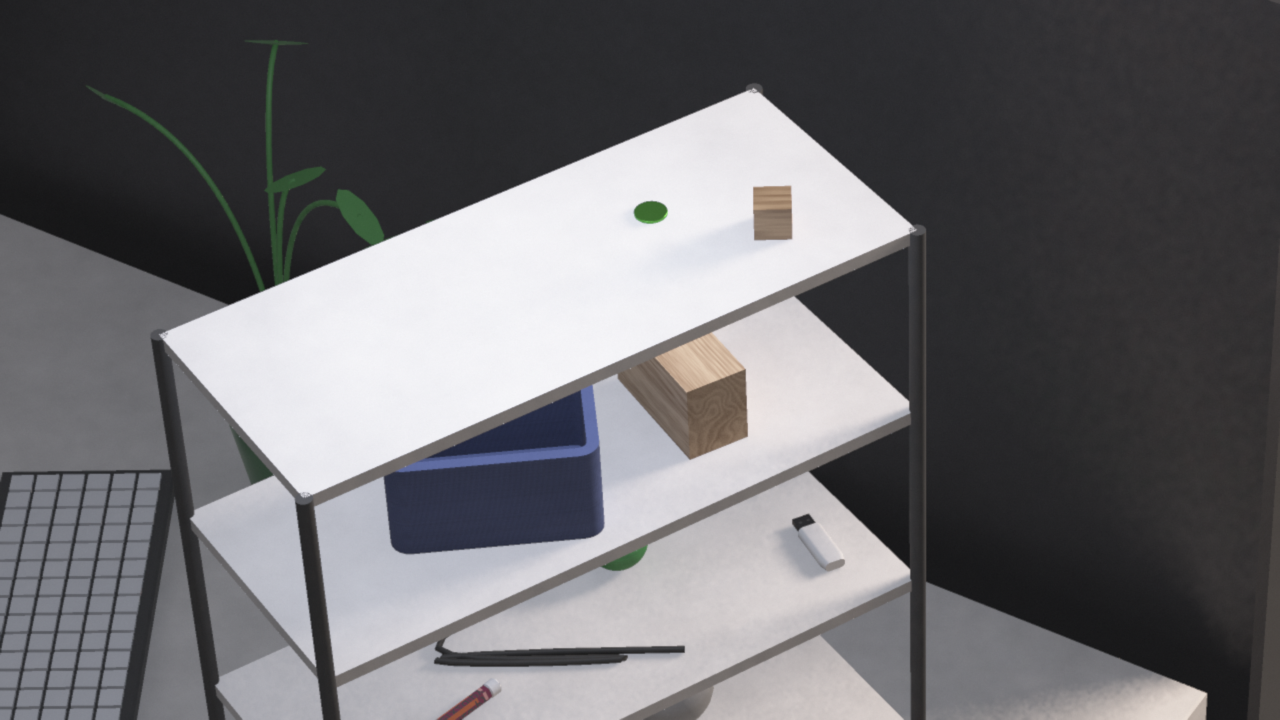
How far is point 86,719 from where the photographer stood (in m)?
2.922

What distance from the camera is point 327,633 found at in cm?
233.7

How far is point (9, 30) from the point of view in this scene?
10.946 feet

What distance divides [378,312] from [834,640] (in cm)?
68.2

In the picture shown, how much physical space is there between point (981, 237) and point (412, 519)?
23.33 inches

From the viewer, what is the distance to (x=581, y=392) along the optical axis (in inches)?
96.36

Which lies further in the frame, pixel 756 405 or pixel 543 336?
pixel 756 405

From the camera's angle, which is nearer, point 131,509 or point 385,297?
point 385,297

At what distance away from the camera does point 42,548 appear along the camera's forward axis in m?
3.060

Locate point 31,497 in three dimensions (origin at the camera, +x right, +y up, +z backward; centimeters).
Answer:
(-44.8, -10.1, -310.8)

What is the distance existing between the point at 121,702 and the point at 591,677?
1.667ft

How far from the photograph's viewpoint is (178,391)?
10.554 feet

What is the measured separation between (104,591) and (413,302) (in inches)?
27.49

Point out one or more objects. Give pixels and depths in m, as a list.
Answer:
- coin (650, 212): 2.454 m
- plug (818, 543): 2.623 m

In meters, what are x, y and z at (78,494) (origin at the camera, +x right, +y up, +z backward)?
(-0.413, -0.099, -3.104)

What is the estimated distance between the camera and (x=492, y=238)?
244.5 centimetres

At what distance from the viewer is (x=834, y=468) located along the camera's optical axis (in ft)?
10.104

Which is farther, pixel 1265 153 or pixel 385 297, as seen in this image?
pixel 1265 153
